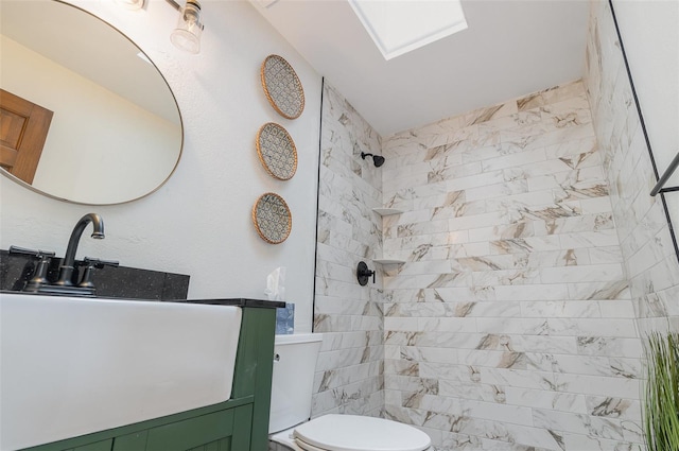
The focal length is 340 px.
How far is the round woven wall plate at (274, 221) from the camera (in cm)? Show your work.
Edge pixels: (271, 192), (271, 244)
Real size: about 25.5 cm
Size in pixels = 244 - 192 = 52 px
Depth = focal length * real size / size in pixels = 340 * 25.5 / 52 = 166.7 cm
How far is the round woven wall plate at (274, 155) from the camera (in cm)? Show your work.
Edge pixels: (264, 124), (289, 179)
Real size: about 31.8 cm
Size in pixels = sqrt((289 - 264)^2 + (179 - 124)^2) = 60 px
Depth = focal length * real size / size in pixels = 340 * 31.8 / 60 = 180.2 cm
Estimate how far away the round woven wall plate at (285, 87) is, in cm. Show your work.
Edge pixels: (267, 56), (297, 118)
Real size: about 37.8 cm
Size in pixels = sqrt((297 - 267)^2 + (118 - 56)^2) = 69 px
Depth = focal length * real size / size in pixels = 340 * 37.8 / 69 = 186.3 cm
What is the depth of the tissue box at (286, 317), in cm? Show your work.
Edge pixels: (285, 302), (284, 334)
Real size: about 14.2 cm
Size in pixels = sqrt((285 - 284)^2 + (334 - 302)^2) = 32 px
Depth = focal length * real size / size in pixels = 340 * 14.2 / 32 = 150.9 cm
